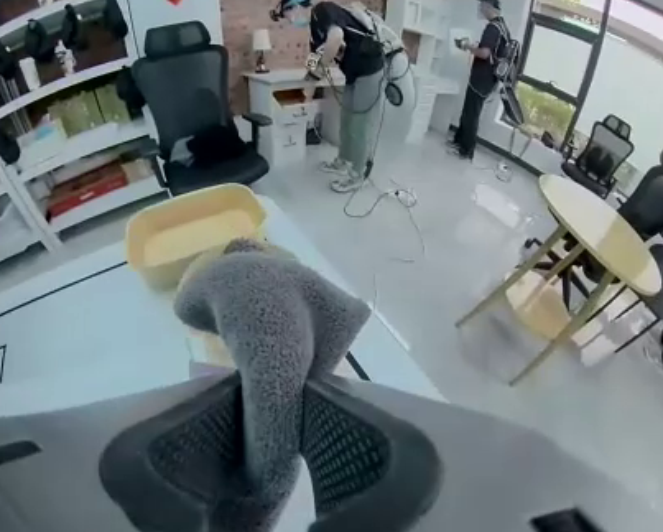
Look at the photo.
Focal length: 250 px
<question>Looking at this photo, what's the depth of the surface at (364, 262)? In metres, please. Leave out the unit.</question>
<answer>1.49</answer>
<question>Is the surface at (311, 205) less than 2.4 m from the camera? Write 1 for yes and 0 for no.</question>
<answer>1</answer>
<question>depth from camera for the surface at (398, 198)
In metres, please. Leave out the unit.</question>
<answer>1.97</answer>
